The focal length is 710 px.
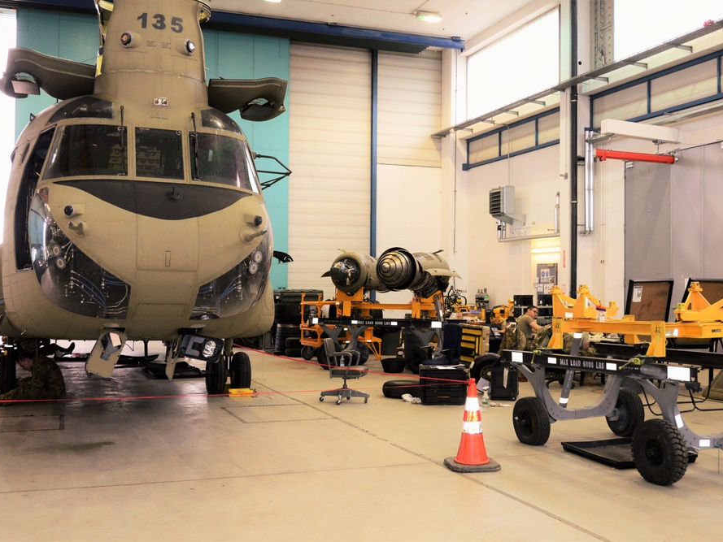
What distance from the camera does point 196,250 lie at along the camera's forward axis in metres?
6.18

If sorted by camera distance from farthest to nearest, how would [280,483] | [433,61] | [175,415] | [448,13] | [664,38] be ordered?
[433,61], [448,13], [664,38], [175,415], [280,483]

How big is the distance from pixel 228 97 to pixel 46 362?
159 inches

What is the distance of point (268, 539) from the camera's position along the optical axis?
3964 mm

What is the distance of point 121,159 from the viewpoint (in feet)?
21.9

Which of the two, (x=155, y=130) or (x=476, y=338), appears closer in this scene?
(x=155, y=130)

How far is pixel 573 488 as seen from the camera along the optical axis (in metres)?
5.12

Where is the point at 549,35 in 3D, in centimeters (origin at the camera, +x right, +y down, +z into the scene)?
(484, -608, 1835)

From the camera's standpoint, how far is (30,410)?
324 inches

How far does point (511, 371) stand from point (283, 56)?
15.3 metres

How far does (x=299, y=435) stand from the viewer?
22.7 ft

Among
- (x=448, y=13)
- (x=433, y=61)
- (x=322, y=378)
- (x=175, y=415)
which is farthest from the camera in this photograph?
(x=433, y=61)

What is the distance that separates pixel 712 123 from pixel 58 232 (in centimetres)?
1270

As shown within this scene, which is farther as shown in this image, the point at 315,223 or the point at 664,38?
the point at 315,223

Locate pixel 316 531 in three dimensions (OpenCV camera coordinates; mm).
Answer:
(-257, 1502, 4098)

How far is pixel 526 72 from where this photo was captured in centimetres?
1935

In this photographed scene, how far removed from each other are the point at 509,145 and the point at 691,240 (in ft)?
24.2

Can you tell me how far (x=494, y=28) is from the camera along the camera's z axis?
20.8 meters

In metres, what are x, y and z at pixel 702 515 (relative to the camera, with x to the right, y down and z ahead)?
(2.17, 1.56, 4.54)

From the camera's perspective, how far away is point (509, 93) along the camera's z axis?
20.2 meters

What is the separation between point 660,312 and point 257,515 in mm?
4447

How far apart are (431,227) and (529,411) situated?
677 inches
